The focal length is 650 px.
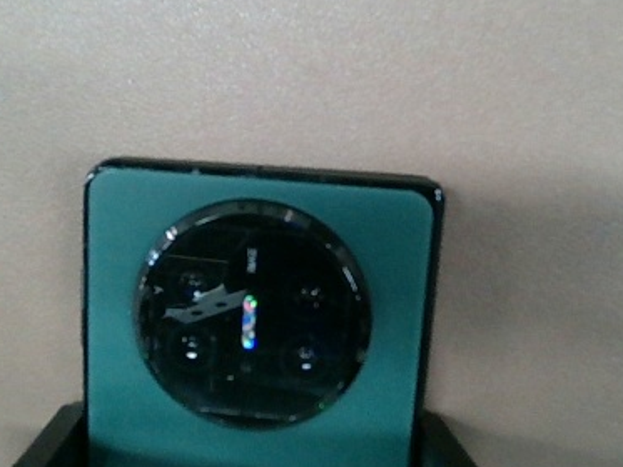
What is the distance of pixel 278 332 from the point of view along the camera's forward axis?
126 mm

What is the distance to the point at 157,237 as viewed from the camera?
4.99 inches

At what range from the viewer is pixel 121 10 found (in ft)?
0.426

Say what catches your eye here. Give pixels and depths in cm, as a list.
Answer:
- green phone (259,379): 12.8 cm

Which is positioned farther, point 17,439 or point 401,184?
point 17,439

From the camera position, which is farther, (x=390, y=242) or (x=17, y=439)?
(x=17, y=439)

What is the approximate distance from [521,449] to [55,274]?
109mm

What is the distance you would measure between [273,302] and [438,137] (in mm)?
47

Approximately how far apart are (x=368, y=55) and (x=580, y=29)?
0.135 feet

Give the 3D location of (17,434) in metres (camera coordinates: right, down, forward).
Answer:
(-0.069, 0.047, 0.152)

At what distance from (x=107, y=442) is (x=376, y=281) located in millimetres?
66

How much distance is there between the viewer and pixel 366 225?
0.409ft

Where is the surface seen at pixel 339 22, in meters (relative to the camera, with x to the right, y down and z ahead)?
(0.006, -0.042, 0.127)

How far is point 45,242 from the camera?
141 millimetres

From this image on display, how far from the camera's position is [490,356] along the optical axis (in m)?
0.139

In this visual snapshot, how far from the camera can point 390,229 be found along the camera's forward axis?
0.125 m

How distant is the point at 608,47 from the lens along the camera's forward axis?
0.406 ft
